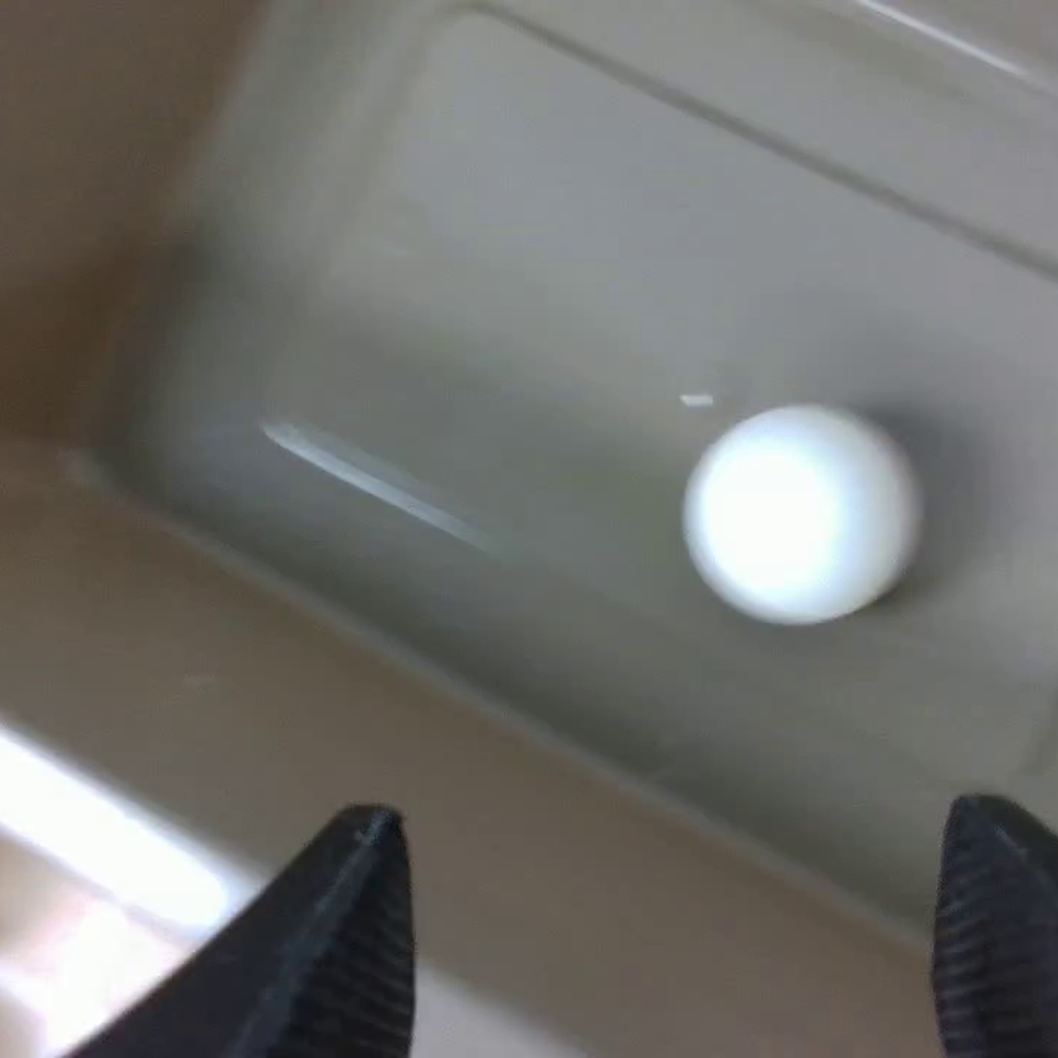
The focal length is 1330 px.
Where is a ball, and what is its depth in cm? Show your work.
Pixel: (801, 487)
Endpoints: (685, 514), (920, 514)
Size in the image = 920 − 685 = 235 px
Actual size ≈ 4.1 cm
Distance = focal length × actual size ÷ size in the image = 1330 × 4.1 ÷ 235 = 23.2 cm
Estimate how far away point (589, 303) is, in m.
0.272
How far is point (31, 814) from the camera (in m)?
0.187
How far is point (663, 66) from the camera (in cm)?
27.2
